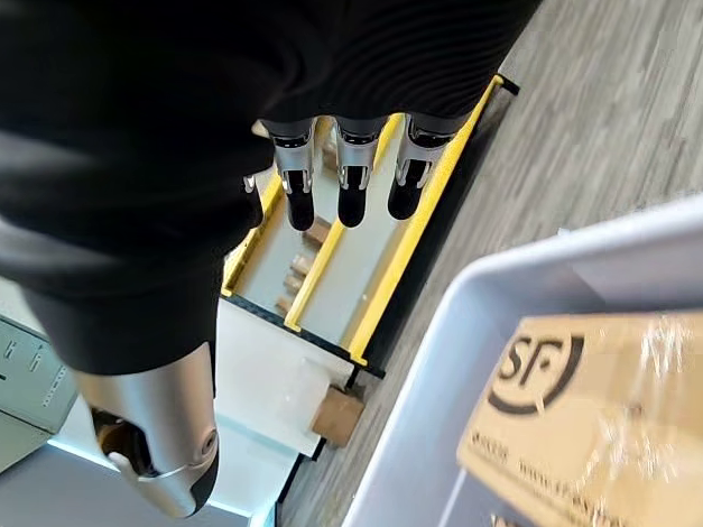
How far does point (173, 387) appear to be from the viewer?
6.7 cm

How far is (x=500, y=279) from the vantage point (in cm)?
23.6

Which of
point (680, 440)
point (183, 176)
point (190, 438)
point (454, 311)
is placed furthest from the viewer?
point (454, 311)

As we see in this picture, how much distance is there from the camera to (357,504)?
0.812 ft

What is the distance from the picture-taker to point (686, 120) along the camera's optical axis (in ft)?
2.211

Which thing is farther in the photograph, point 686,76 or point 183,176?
point 686,76

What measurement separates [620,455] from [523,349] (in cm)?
8.3

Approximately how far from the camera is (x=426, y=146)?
5.44 inches

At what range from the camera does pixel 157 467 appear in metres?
0.076

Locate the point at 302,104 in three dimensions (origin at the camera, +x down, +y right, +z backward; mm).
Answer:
(-39, -12, -89)

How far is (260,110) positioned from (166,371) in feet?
0.162

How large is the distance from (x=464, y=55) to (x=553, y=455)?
16.5cm

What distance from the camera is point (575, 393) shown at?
166 mm

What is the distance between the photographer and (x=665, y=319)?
0.146 meters

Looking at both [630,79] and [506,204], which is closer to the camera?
[630,79]

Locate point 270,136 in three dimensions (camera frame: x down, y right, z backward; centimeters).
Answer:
(-4.9, -3.1, -13.9)

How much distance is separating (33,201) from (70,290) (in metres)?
0.013

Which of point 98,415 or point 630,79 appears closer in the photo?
point 98,415

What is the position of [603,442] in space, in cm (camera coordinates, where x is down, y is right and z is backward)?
(7.1, 10.0, -14.2)

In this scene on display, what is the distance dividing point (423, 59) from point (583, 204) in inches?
35.12

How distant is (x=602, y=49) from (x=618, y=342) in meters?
1.240

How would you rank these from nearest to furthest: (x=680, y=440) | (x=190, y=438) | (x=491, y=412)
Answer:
(x=190, y=438)
(x=680, y=440)
(x=491, y=412)

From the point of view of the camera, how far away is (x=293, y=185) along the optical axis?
6.50 inches
